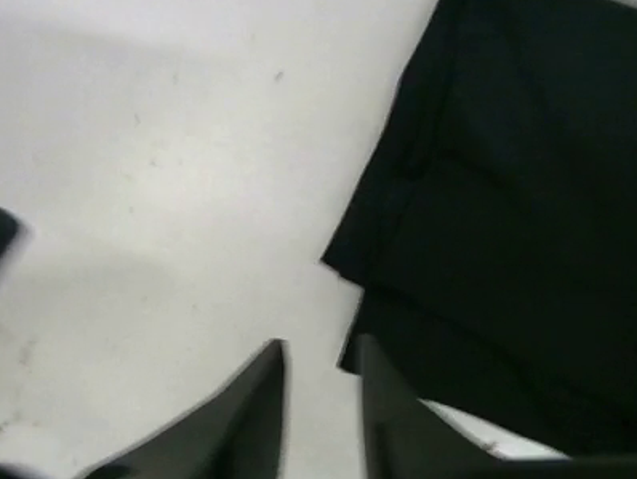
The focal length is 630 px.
camera depth of the point at (308, 79) (centimetres):
28.0
depth to the point at (69, 367) (centimetres):
32.8
the point at (368, 36) observed depth (centimetres):
27.1
the point at (200, 441) depth value (centimetres):
8.6
closer to viewer the point at (338, 409) vs the point at (572, 242):
point at (572, 242)
range to the point at (428, 337) (centimetres):
26.0
d(the point at (308, 79), the point at (69, 367)) (centimetres):
19.1
